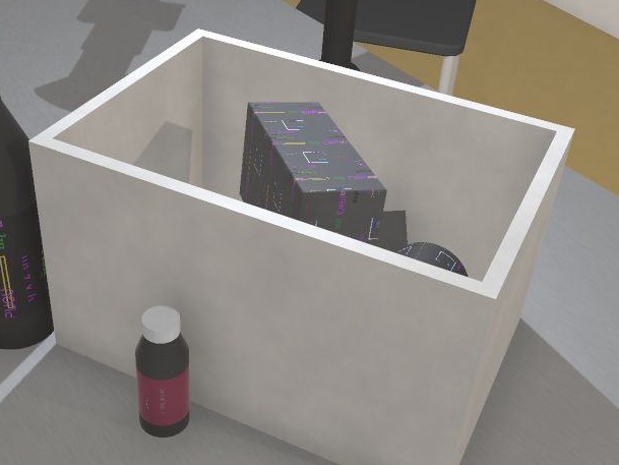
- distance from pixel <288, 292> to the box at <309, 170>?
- Around 10.0 cm
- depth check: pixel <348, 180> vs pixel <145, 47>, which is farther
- Pixel <145, 47>
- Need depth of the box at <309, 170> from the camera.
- Around 68.4 cm
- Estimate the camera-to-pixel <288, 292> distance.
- Around 64.9 cm
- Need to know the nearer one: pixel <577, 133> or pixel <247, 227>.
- Pixel <247, 227>
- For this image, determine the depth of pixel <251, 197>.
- Around 79.5 cm
